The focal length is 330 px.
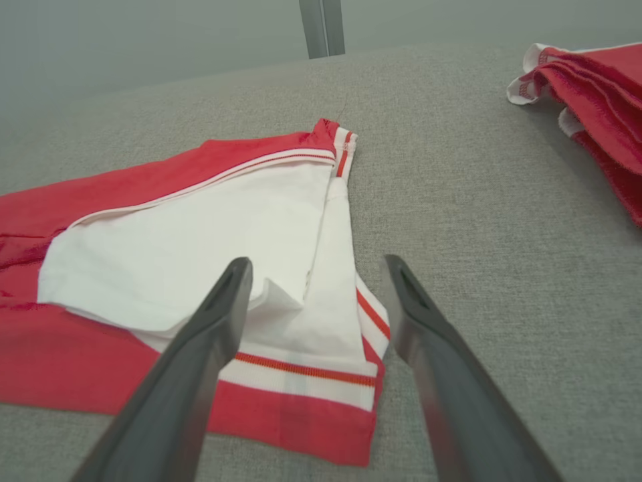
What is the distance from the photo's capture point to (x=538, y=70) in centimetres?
20.8

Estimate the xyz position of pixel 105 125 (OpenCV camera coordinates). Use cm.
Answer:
(-22.4, -12.0, 32.6)

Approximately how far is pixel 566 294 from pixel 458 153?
10.6cm

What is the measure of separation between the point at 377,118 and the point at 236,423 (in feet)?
0.733

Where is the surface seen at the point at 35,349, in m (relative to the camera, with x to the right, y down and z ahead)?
(-0.149, 0.057, 0.160)

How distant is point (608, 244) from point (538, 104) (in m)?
0.128

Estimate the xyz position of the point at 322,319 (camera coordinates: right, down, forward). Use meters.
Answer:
(0.001, 0.034, 0.143)

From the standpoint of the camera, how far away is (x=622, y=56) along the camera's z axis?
0.204m

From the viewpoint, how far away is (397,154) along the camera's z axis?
223 millimetres

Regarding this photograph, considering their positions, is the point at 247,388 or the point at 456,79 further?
the point at 456,79

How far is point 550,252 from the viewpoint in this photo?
166mm

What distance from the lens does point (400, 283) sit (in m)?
0.092

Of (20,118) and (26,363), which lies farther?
(20,118)

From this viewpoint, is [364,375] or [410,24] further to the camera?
[410,24]

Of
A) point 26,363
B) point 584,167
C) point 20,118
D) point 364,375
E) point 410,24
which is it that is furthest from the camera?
point 410,24

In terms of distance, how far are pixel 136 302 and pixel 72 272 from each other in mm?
44

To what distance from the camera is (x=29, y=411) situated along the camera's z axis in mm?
155

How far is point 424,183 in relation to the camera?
0.666 ft

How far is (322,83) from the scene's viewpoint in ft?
1.023

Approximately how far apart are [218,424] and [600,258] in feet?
0.627

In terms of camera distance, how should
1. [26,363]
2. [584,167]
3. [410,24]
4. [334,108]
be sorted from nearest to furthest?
[26,363] < [584,167] < [334,108] < [410,24]

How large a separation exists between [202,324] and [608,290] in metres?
0.174

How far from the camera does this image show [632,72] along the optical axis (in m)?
0.165
